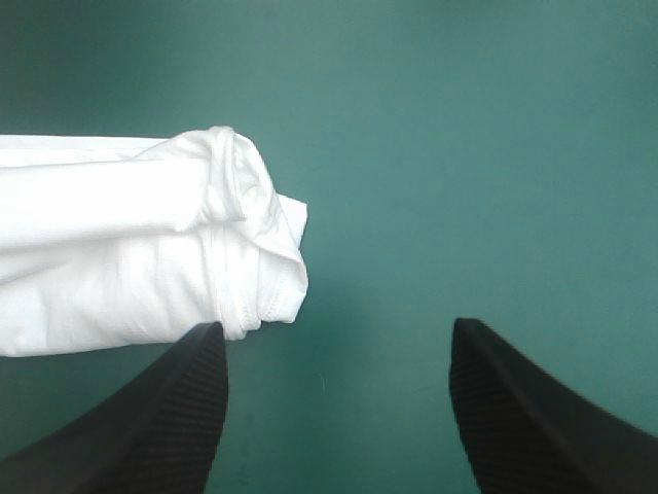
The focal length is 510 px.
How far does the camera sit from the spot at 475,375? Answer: 10.3 centimetres
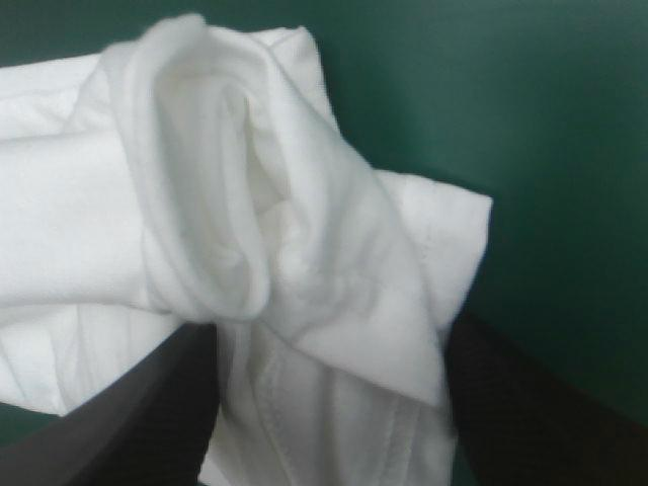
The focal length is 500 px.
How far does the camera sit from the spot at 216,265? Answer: 10.0 centimetres
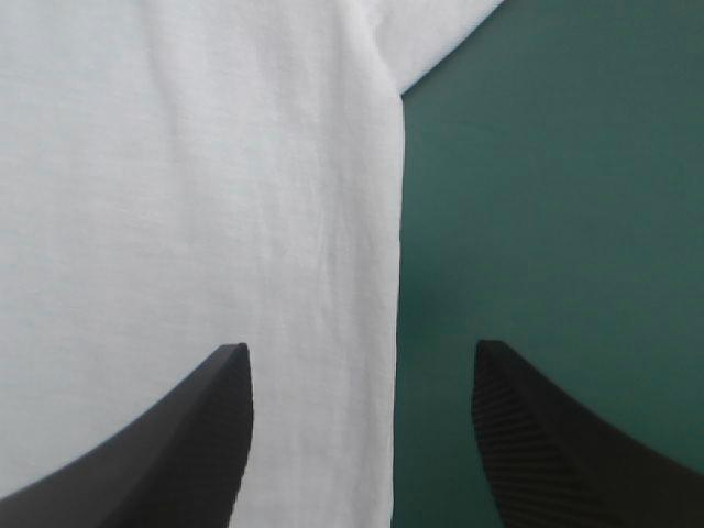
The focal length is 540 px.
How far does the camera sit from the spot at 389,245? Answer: 20.9 centimetres
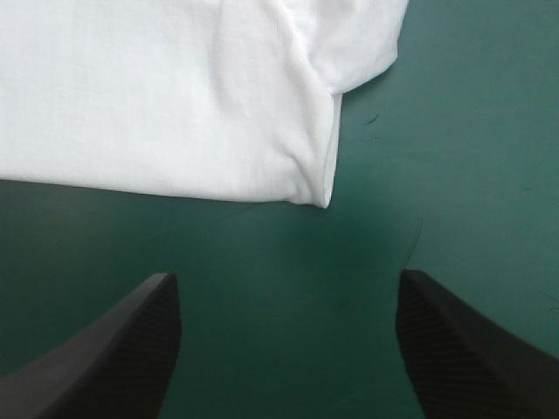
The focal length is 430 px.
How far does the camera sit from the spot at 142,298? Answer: 10.2 centimetres
